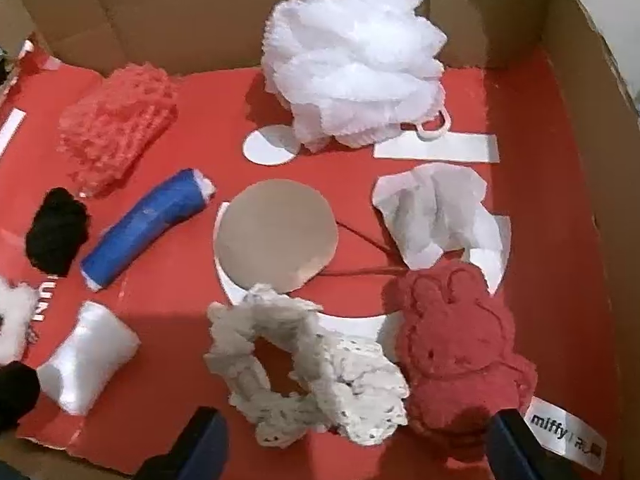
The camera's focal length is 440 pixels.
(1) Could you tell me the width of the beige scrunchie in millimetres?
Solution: That'd be about 48 mm.
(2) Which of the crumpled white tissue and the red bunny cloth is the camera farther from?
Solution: The crumpled white tissue is further away.
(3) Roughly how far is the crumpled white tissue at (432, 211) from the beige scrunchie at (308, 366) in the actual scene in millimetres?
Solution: Somewhere around 81 mm.
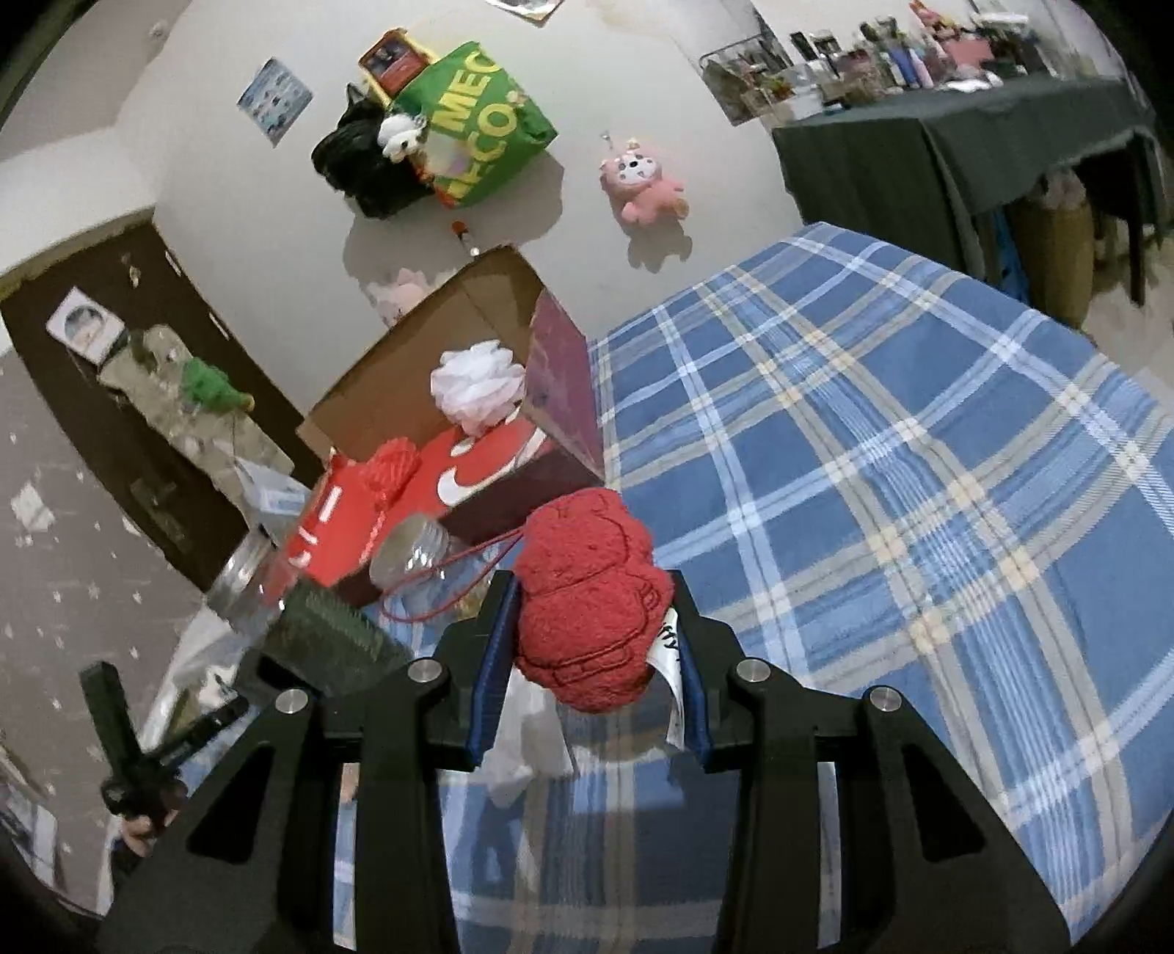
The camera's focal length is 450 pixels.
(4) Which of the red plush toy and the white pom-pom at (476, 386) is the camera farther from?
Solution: The white pom-pom is further away.
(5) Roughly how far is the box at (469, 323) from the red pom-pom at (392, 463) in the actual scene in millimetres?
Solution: Somewhere around 172 mm.
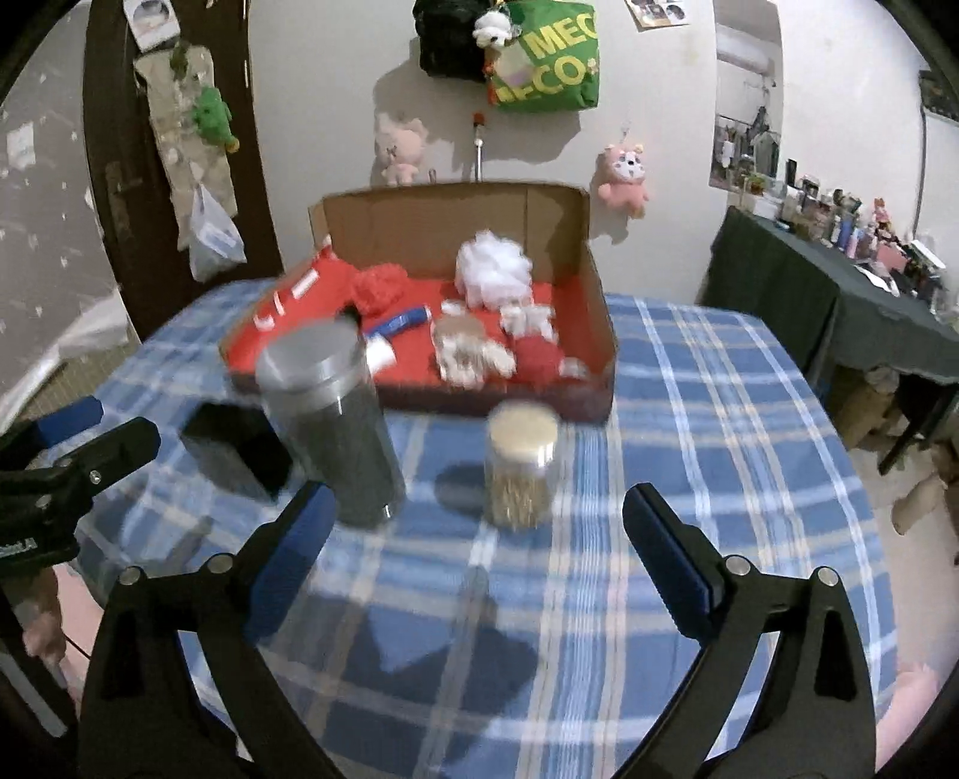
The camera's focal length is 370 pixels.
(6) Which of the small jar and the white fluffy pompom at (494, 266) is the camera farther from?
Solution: The white fluffy pompom is further away.
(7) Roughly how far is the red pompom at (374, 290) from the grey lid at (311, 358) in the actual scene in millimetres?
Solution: Somewhere around 268 mm.
